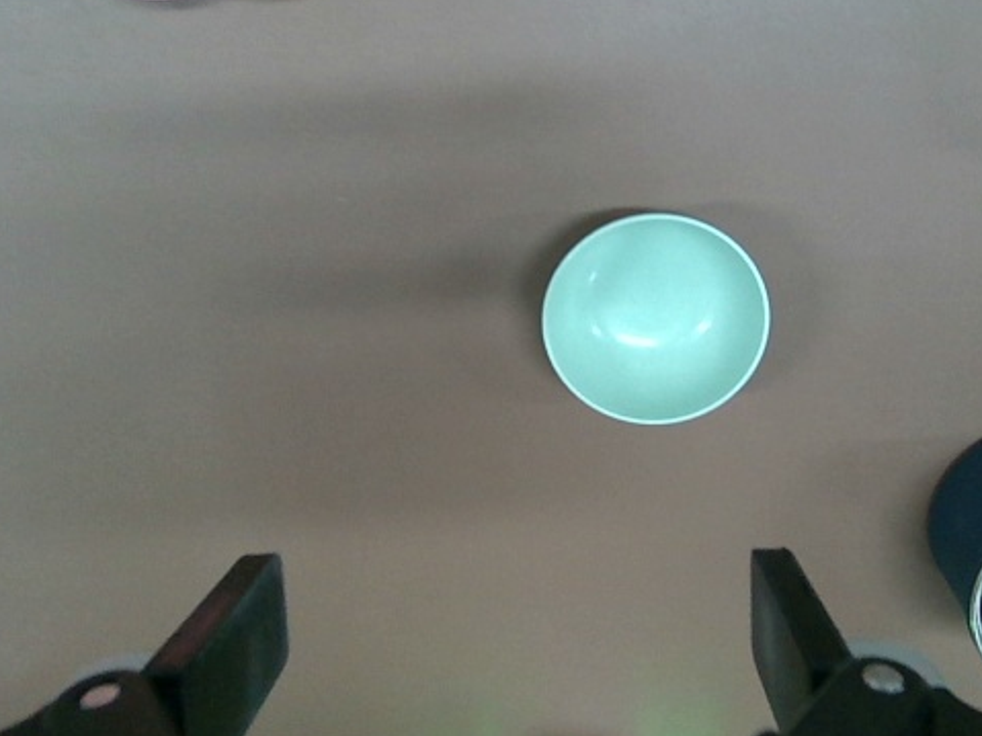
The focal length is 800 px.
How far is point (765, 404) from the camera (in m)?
0.551
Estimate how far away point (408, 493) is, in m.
0.583
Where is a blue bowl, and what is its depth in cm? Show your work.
Position in the image: (657, 304)
Edges: (544, 318), (767, 318)
Span in the image = 767 − 544 = 223 px
Actual span ≈ 13.7 cm
Depth = focal length × actual span / span in the image = 800 × 13.7 / 223 = 49.1 cm
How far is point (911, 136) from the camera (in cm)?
48.7
